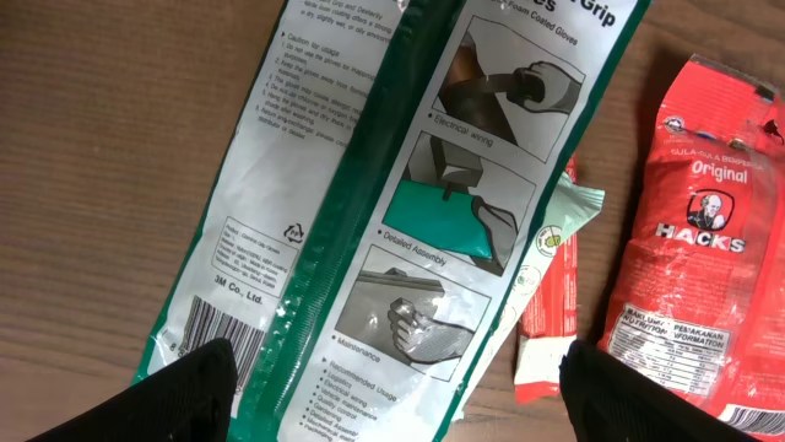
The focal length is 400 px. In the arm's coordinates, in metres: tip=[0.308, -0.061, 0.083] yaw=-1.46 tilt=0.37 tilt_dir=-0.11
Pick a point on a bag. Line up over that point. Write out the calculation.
Bag: pixel (356, 253)
Spot straight below the gripper: (380, 297)
Gap right in the picture ≈ -0.009 m
Gap up in the picture ≈ 0.016 m
Picture right, in the arm's axes = (cos(yaw), sin(yaw)) = (cos(-1.46), sin(-1.46)) = (0.111, -0.994)
Picture up, in the arm's axes = (-sin(yaw), cos(yaw)) = (0.994, 0.111)
Move = gap right × picture right + gap up × picture up = -0.009 × (0.111, -0.994) + 0.016 × (0.994, 0.111) = (0.015, 0.011) m
Goal = tip + move = (0.308, -0.061) + (0.015, 0.011) = (0.323, -0.050) m
Length of the move = √(0.015² + 0.011²) = 0.019 m
Lined up already (within 0.02 m)? 0.019 < 0.02, so yes
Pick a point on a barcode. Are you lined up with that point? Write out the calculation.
Barcode: pixel (211, 324)
Spot straight below the gripper: (380, 297)
Gap right in the picture ≈ -0.069 m
Gap up in the picture ≈ -0.015 m
Picture right, in the arm's axes = (cos(yaw), sin(yaw)) = (cos(-1.46), sin(-1.46)) = (0.111, -0.994)
Picture up, in the arm's axes = (-sin(yaw), cos(yaw)) = (0.994, 0.111)
Move = gap right × picture right + gap up × picture up = -0.069 × (0.111, -0.994) + (-0.015) × (0.994, 0.111) = (-0.023, 0.067) m
Goal = tip + move = (0.308, -0.061) + (-0.023, 0.067) = (0.285, 0.006) m
Length of the move = √((-0.023)² + 0.067²) = 0.071 m
Lined up (within 0.02 m)? 0.071 ≥ 0.02, so no
